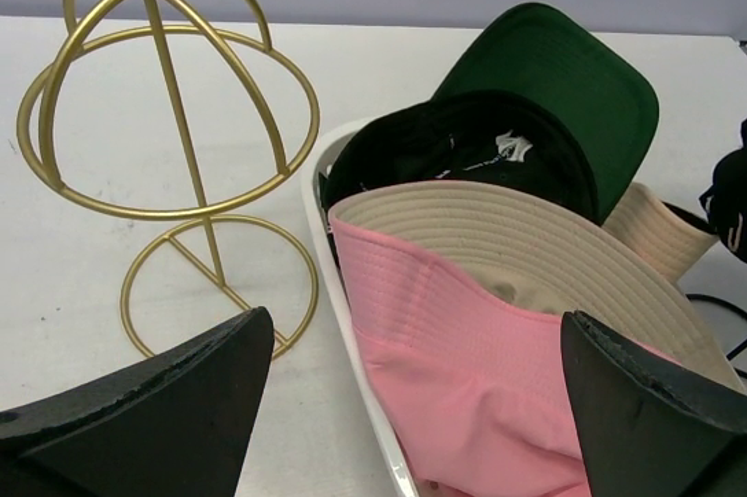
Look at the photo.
If the left and right halves of the photo were swapped, would the black hat at (496, 137) end up in the right half?
No.

With the camera's leftward direction counted as positive, is the sideways correction the gripper needs to line up with the beige brim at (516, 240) positive or negative?
Negative.

Is it false that the black hat at (496, 137) sits left of the photo's centre?
Yes.

